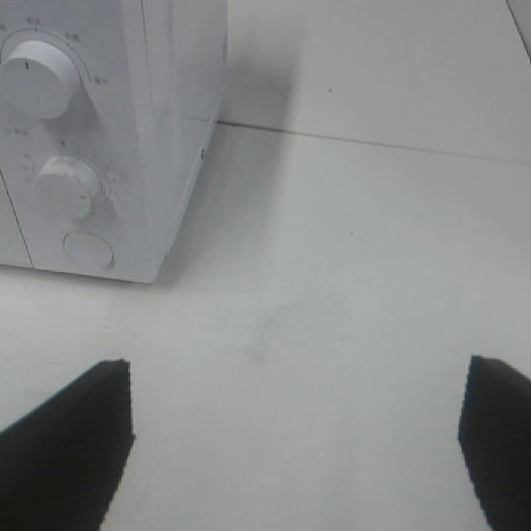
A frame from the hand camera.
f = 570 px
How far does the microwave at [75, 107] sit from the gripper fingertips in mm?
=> 266
